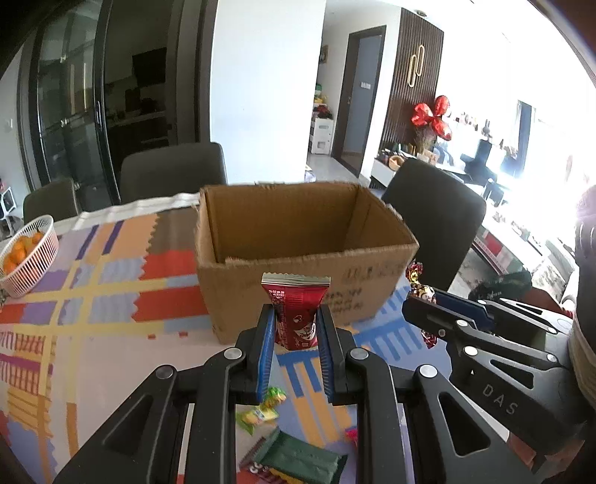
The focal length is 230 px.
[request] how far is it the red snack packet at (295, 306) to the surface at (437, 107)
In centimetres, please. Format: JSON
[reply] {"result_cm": 299.1}
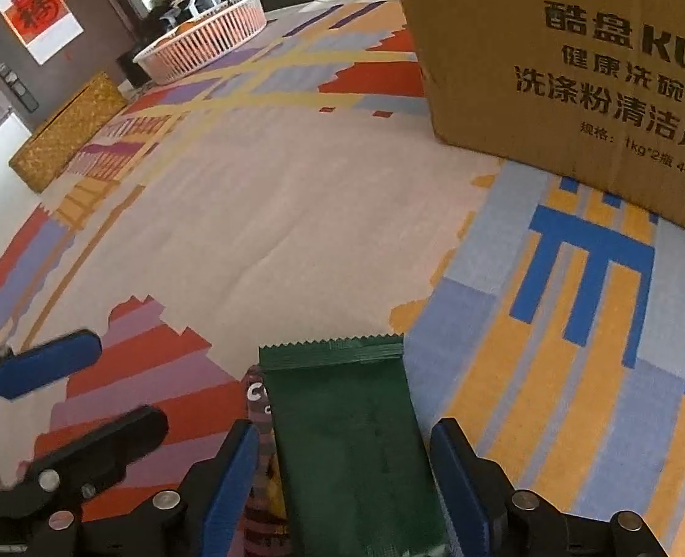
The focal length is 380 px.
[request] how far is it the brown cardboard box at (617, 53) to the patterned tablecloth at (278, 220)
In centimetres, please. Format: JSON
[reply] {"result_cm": 18.8}
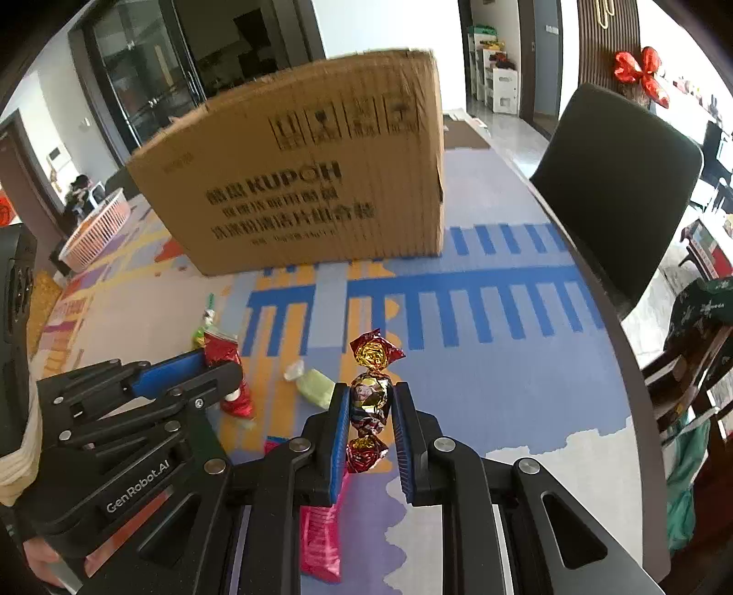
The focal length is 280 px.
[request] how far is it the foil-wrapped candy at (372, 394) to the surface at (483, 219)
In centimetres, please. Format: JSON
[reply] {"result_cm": 20.4}
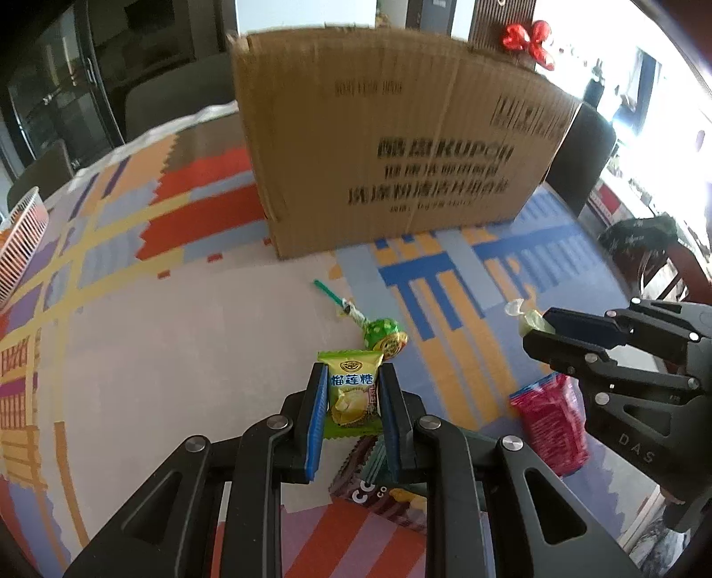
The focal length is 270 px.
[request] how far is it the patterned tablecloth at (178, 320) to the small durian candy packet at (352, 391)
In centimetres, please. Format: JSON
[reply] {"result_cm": 14.4}
